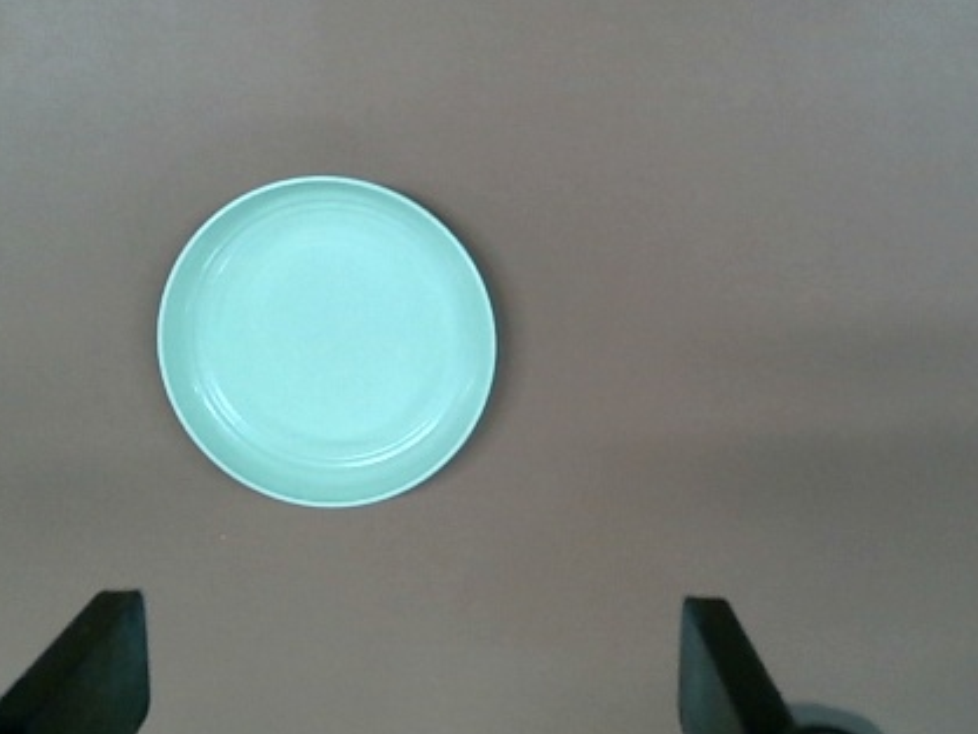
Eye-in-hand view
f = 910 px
Does a 40 cm opening suffice to grasp the green plate across its width?
yes

Report the depth value at the green plate. In centimetres, please. Answer in a sentence.
The depth is 55.2 cm.

